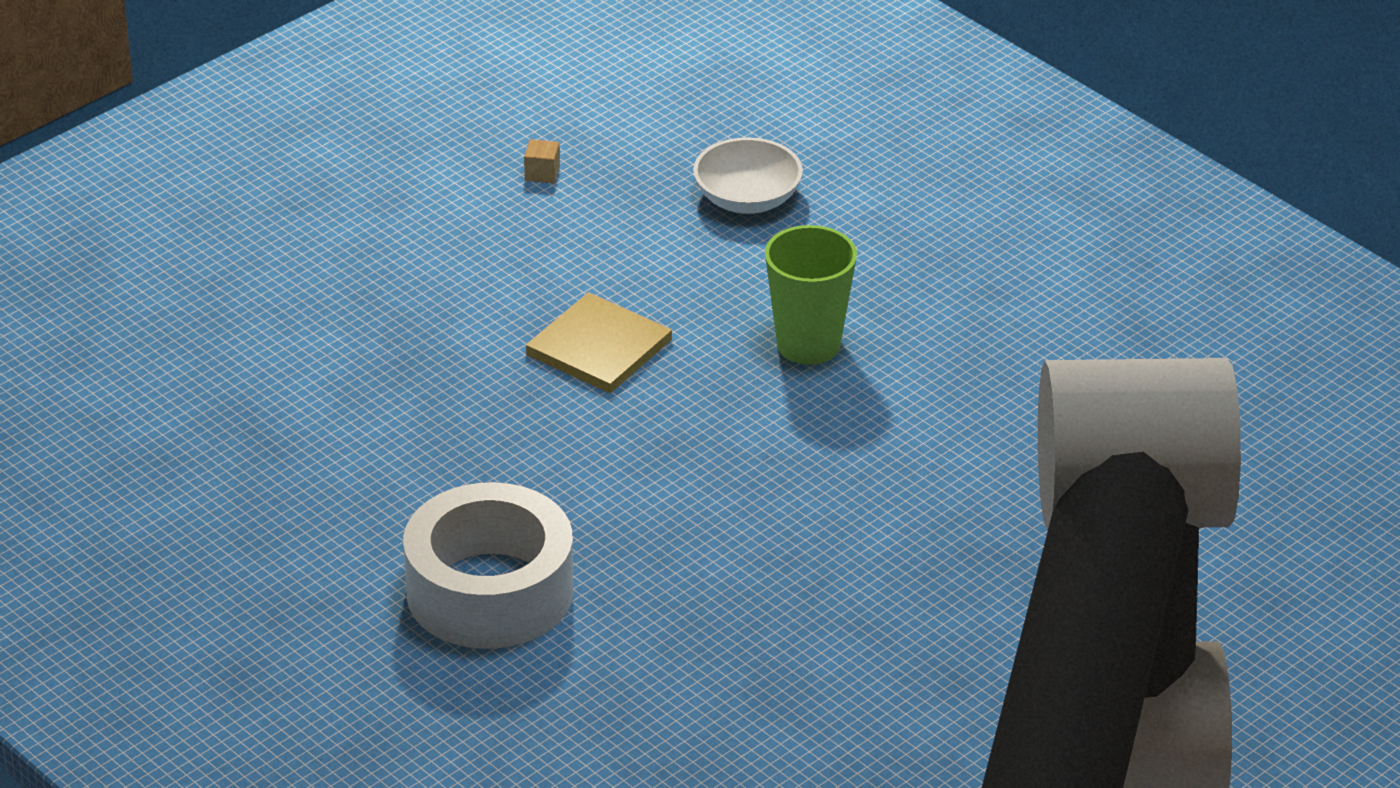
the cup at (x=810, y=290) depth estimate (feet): 9
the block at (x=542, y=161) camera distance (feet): 10
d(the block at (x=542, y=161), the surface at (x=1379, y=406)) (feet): 2
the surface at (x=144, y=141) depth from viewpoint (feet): 10
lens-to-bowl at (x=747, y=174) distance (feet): 10
